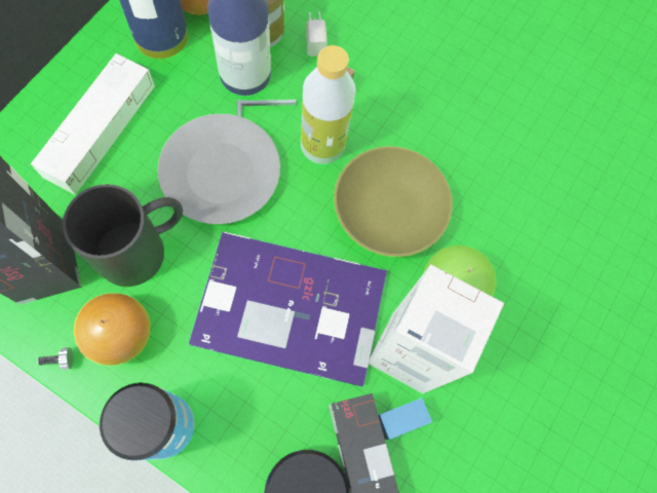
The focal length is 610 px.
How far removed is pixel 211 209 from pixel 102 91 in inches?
7.59

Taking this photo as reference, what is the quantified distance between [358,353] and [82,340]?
0.941 ft

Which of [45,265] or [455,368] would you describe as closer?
[455,368]

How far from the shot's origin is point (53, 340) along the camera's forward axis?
66.3 cm

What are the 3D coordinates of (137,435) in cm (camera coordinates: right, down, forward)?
(-16.5, 16.3, 52.3)

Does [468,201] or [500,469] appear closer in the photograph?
[500,469]

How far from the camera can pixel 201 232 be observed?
71.3 centimetres

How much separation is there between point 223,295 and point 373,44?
1.284ft

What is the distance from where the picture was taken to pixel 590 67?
0.82 metres

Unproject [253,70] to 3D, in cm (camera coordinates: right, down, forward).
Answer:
(-9.0, -21.1, 72.8)

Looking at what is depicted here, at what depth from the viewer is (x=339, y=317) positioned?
68.1cm

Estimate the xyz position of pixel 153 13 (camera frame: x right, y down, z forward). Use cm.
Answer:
(-20.3, -27.0, 70.6)

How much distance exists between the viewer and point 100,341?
0.60 meters

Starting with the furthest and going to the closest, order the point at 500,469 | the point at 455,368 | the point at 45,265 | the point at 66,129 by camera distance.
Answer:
the point at 66,129
the point at 500,469
the point at 45,265
the point at 455,368

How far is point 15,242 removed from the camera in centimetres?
52.9

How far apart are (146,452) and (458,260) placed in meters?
0.36

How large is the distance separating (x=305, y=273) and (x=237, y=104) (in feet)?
0.78

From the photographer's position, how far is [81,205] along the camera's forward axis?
61.8cm

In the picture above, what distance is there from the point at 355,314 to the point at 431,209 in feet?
0.52

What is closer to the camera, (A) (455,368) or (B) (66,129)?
(A) (455,368)

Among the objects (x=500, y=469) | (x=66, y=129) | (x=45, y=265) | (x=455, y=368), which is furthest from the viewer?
(x=66, y=129)

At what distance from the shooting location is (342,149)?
0.74 m

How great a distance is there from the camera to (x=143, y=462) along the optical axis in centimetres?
148.3
